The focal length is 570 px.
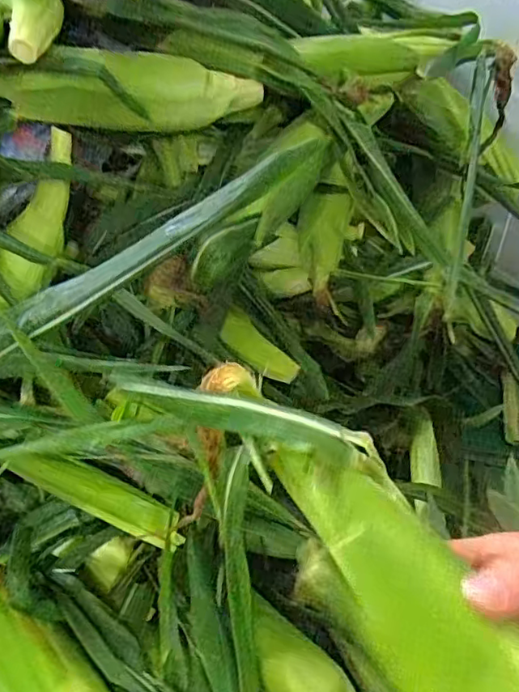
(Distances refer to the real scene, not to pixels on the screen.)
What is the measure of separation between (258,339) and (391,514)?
25.6 centimetres

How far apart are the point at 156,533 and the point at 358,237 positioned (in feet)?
1.226

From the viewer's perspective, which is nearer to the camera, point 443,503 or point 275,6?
point 443,503

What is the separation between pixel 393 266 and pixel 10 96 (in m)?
0.373

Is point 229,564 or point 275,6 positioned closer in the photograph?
point 229,564

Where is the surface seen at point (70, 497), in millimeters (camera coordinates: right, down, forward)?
(-140, 112, 428)

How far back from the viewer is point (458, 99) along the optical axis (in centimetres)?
61.8

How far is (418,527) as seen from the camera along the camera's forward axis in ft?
0.871

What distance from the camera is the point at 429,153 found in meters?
0.633

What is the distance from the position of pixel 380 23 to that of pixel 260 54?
0.465ft

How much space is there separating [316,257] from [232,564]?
31.4 centimetres

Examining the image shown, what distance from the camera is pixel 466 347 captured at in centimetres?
65.5

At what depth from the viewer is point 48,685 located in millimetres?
389

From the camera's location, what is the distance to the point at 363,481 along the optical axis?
279 mm

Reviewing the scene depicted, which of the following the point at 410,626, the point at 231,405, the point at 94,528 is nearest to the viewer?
the point at 410,626

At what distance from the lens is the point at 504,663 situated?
0.742ft

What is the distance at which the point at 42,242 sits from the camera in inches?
18.34

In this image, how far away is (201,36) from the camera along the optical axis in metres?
0.530

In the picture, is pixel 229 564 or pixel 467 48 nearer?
pixel 229 564

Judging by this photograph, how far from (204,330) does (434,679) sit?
0.317 metres

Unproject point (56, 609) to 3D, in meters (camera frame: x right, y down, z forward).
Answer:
(-0.149, 0.193, 0.427)

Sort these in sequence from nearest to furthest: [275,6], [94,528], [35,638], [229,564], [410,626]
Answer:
[410,626], [229,564], [35,638], [94,528], [275,6]

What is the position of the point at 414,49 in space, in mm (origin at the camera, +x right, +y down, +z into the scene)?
(146, -280, 524)
